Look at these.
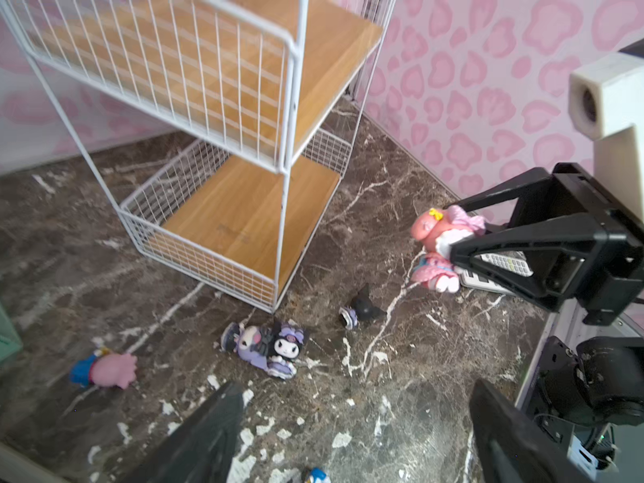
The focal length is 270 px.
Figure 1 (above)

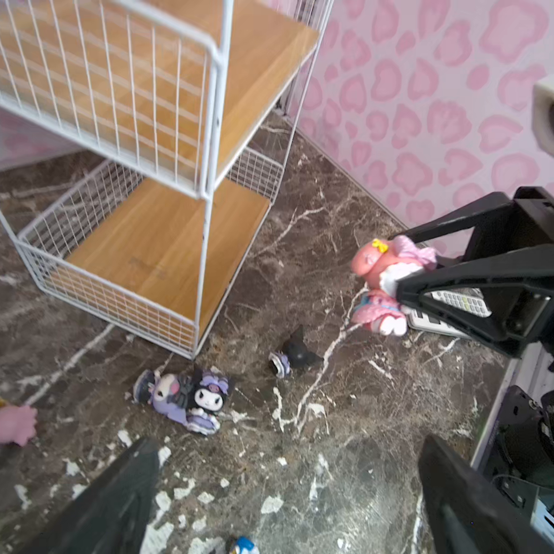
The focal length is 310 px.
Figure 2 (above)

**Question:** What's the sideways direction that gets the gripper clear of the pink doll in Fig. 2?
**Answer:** Left.

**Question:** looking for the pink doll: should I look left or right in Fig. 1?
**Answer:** Right.

